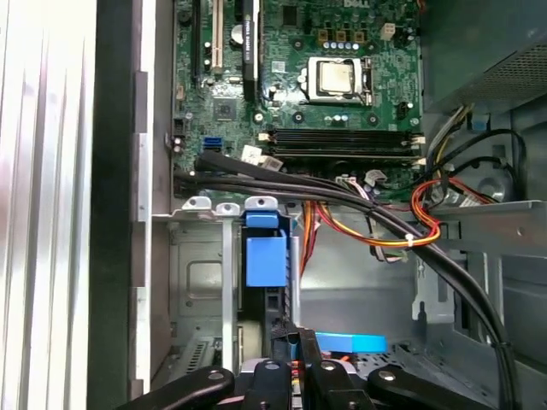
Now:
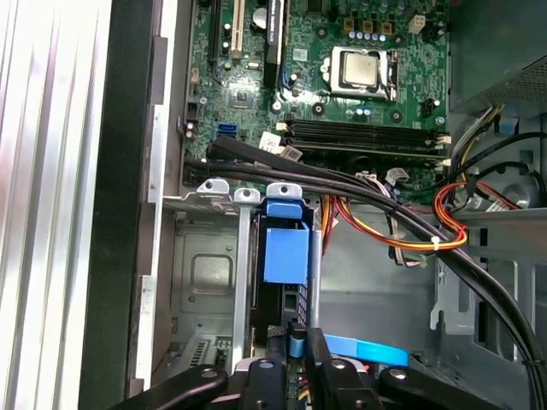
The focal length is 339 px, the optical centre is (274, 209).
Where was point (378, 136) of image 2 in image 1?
[356, 140]
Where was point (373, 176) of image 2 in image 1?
[353, 179]
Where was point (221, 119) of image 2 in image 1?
[207, 132]
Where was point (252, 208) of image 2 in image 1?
[234, 220]
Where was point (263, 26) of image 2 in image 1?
[241, 42]
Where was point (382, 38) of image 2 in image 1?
[355, 47]
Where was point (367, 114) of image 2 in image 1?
[344, 120]
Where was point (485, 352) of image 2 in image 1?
[465, 338]
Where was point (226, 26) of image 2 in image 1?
[206, 44]
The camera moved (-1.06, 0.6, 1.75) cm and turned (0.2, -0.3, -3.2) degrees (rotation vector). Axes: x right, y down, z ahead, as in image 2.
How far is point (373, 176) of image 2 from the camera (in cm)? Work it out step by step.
In image 1: (353, 179)
Lens distortion: small
With the camera's turn undone = (353, 179) rotated by (-0.2, 0.3, 3.2) degrees = (356, 185)
Shift in x = 356 - 373 = -17 px
Pixels from centre = 356 - 274 = 82 px
Depth = (focal length * move right - pixels from centre * move ahead) / shift = (339 * (-1.06) - 82 * 1.75) / (-17) = (-359.34 - 143.5) / (-17) = -502.84 / (-17) = 29.6 cm
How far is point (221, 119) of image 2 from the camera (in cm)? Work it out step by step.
In image 1: (207, 132)
Lens distortion: small
With the camera's turn undone = (207, 132) rotated by (-0.2, 0.3, 3.2) degrees = (213, 130)
Shift in y = 130 - 119 = 11 px
Pixels from centre = 130 - 209 = -79 px
Depth = (focal length * move down - pixels from centre * move ahead) / shift = (339 * 0.6 - (-79) * 1.75) / 11 = (203.4 - (-138.25)) / 11 = 341.65 / 11 = 31.1 cm
